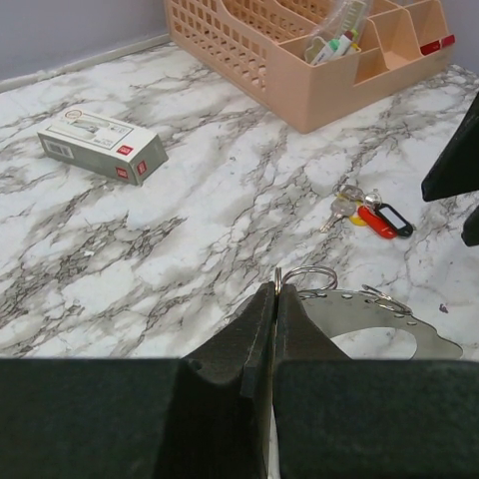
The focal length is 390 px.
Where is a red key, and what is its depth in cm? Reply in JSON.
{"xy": [376, 224], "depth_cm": 39.7}
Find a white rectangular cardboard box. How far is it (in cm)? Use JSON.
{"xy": [119, 150], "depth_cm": 38.9}
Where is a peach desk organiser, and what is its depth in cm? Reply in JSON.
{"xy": [251, 40], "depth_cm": 47.4}
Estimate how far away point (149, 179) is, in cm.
41.4
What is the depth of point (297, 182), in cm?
43.3
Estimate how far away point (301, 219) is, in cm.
39.8
